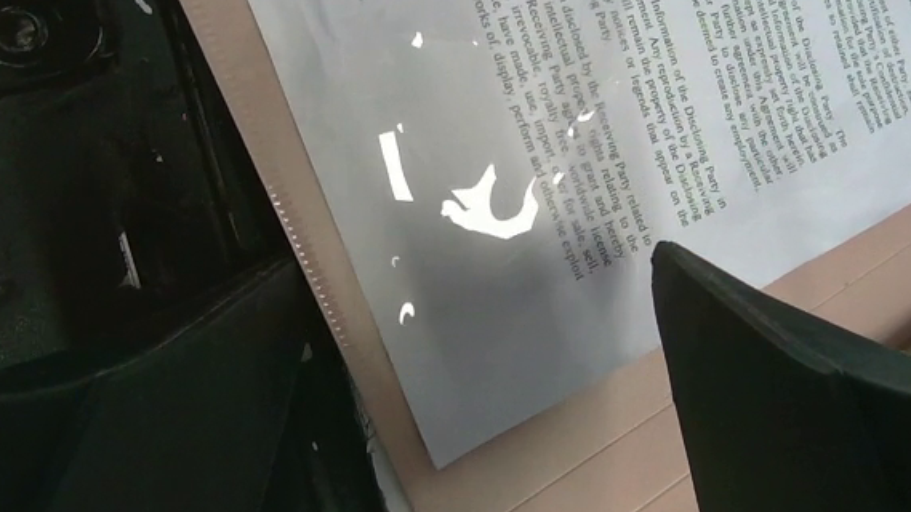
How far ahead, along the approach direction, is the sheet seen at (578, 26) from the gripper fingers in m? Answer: 0.052 metres.
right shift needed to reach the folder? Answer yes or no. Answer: Yes.
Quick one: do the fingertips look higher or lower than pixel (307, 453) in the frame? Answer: Higher.
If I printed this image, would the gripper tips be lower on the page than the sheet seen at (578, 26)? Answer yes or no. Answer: Yes.
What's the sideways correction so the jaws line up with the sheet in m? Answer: 0.025 metres to the right.
